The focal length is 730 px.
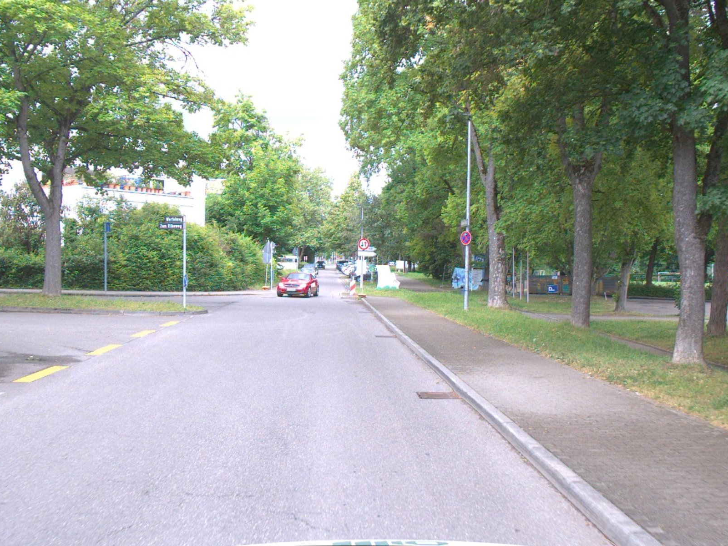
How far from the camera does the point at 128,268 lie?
34408 millimetres

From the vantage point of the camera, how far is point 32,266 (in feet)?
105

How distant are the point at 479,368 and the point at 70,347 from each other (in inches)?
304

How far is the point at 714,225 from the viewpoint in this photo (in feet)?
35.6

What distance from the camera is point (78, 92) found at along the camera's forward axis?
2268 cm

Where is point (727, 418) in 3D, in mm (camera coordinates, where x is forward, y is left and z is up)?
(7054, -3455, -1320)

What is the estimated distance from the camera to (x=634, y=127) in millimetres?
10177

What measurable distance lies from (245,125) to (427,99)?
5547 cm

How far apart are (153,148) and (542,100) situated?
16.9 m

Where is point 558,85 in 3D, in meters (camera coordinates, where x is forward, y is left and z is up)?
(11.06, -2.91, 2.68)

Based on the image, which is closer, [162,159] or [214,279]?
[162,159]

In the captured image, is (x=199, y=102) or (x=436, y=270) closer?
(x=199, y=102)

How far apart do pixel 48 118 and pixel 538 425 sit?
78.4ft

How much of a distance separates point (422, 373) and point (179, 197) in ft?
127

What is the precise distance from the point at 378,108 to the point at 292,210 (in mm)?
36140

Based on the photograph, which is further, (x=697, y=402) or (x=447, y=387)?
(x=447, y=387)

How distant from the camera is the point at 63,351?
13087mm

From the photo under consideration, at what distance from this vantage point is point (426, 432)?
7153 mm

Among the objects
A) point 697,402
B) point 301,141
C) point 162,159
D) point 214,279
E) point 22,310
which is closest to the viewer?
point 697,402

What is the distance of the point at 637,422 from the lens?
7.09 metres

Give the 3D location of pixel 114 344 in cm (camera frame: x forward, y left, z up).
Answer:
(1432, 489, -133)

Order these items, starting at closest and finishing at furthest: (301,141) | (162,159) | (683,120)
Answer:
(683,120) → (162,159) → (301,141)

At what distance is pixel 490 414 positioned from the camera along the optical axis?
783 centimetres
